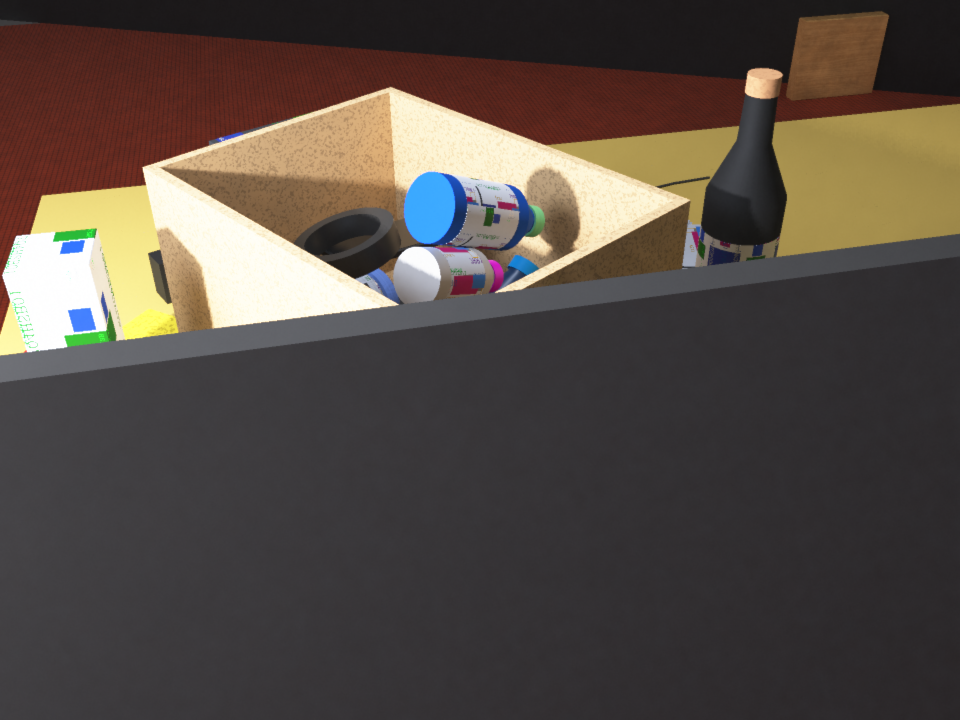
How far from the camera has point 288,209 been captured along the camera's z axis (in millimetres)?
1046

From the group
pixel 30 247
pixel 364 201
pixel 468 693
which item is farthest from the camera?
pixel 364 201

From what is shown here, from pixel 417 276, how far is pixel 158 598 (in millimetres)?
413

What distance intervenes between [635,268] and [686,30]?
3629 millimetres

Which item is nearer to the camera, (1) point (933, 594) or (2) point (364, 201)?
(1) point (933, 594)

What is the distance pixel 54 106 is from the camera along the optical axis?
399.6 cm

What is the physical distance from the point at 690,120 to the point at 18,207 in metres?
2.429

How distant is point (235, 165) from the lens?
0.977 m

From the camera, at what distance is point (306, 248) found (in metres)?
0.946

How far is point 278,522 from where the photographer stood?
462 millimetres

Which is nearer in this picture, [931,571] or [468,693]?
[468,693]

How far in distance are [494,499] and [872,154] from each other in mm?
1203

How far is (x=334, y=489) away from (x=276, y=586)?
2.59 inches

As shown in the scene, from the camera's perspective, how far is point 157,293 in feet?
3.807

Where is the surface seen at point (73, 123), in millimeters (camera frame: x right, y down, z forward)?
(-1575, -916, 3845)

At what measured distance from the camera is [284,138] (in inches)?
39.59

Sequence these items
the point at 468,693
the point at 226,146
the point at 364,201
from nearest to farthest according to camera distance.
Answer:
the point at 468,693 < the point at 226,146 < the point at 364,201

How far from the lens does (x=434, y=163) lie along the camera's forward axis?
3.518ft

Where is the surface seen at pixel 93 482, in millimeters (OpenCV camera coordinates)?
(-166, 53, 426)

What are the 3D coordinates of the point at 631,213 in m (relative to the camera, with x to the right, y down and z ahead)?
(0.137, -0.132, 0.896)

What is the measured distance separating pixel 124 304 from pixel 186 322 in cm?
18.5

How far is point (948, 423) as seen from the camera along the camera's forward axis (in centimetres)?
53.1
